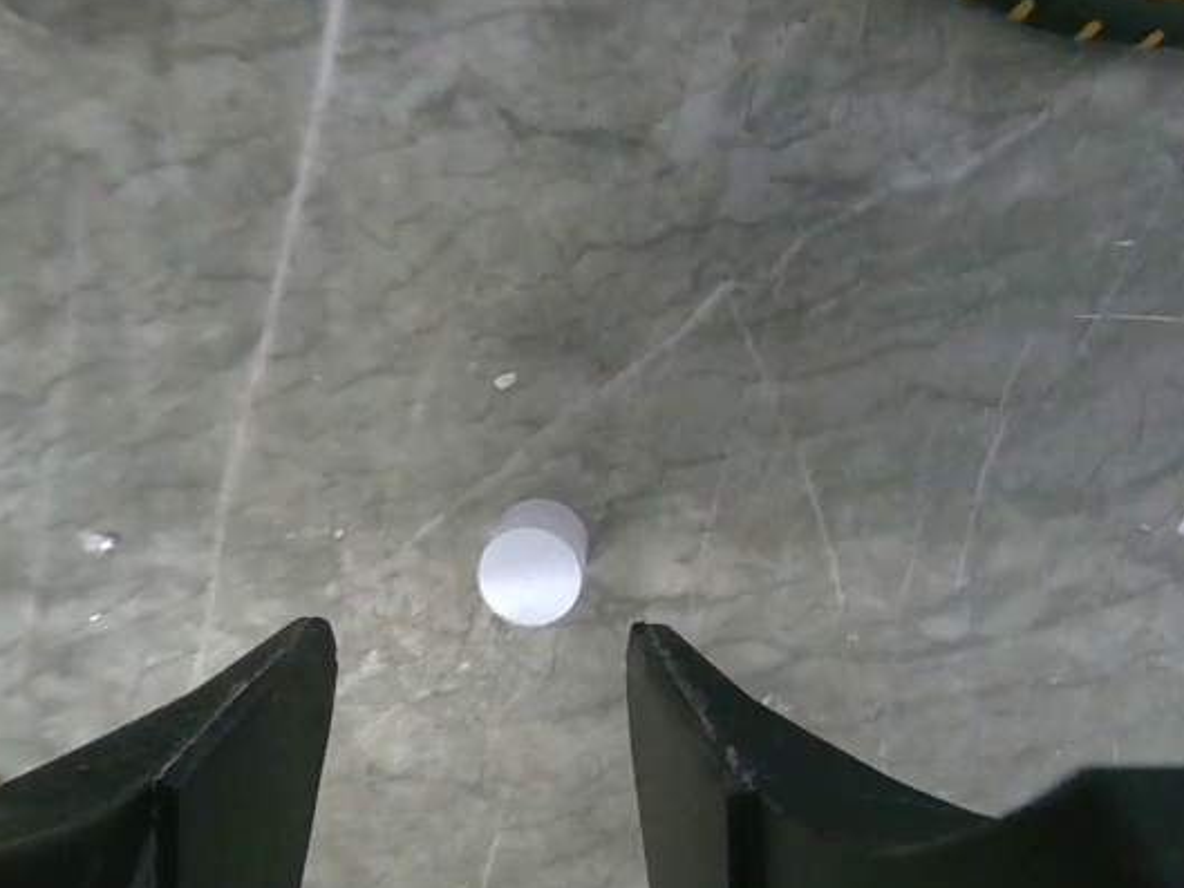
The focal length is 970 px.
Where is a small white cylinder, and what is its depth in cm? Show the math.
Pixel: (531, 564)
Edges: (481, 556), (585, 569)
Span in the image = √((585 - 481)² + (569 - 556)²) = 105 px
True span ≈ 2.0 cm
Depth = focal length × true span / span in the image = 970 × 2.0 / 105 = 18.5 cm
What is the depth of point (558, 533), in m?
0.18
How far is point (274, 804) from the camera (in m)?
0.11
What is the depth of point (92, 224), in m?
0.19
